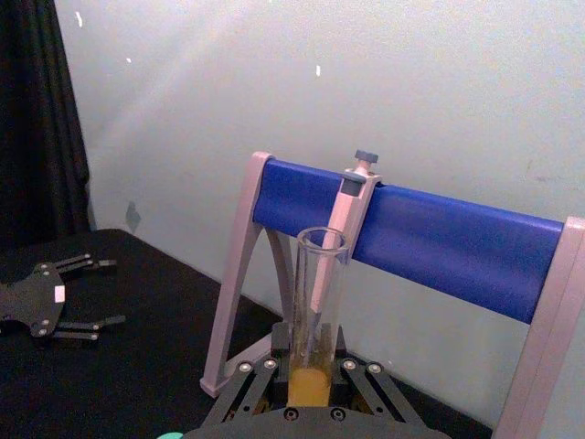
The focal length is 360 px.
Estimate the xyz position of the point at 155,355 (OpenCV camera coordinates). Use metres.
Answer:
(-0.176, 0.177, 0.468)

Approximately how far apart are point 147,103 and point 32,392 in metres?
0.494

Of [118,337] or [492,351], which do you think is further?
[118,337]

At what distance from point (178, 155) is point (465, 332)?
1.736 feet

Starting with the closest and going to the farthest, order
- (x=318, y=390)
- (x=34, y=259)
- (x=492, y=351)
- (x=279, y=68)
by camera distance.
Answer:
(x=318, y=390) < (x=492, y=351) < (x=279, y=68) < (x=34, y=259)

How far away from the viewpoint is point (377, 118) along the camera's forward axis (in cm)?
39.7

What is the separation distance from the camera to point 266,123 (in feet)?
1.647

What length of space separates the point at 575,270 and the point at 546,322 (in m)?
0.036

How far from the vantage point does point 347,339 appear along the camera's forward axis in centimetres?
49.8

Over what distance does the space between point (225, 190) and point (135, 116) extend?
27.6 cm

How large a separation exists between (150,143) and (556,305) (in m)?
0.679

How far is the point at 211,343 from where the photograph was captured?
41.1 cm

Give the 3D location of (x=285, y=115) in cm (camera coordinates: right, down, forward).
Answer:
(-0.7, -13.8, 47.7)

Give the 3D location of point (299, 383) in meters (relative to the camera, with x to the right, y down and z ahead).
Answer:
(0.003, 0.060, 0.131)

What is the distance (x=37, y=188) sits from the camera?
885mm

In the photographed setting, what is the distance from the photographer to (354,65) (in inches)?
15.71

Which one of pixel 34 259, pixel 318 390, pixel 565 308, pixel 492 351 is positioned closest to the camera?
pixel 318 390

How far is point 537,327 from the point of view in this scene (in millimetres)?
222

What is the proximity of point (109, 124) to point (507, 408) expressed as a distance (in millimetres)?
836

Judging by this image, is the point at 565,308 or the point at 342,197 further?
the point at 342,197

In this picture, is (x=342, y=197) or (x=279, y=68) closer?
(x=342, y=197)

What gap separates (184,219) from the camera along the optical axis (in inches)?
27.17

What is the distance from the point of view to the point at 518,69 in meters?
0.306
